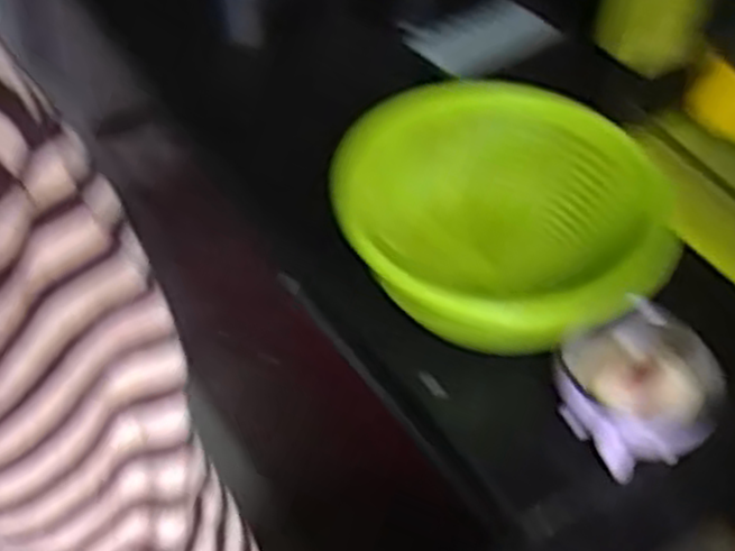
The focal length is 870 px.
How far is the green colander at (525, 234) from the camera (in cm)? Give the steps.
Endpoints: (332, 212), (675, 212)
True span ≈ 29.3 cm
Apparent span = 675 − 332 = 343 px
Distance from the camera = focal length × true span ÷ apparent span = 870 × 29.3 ÷ 343 = 74.3 cm
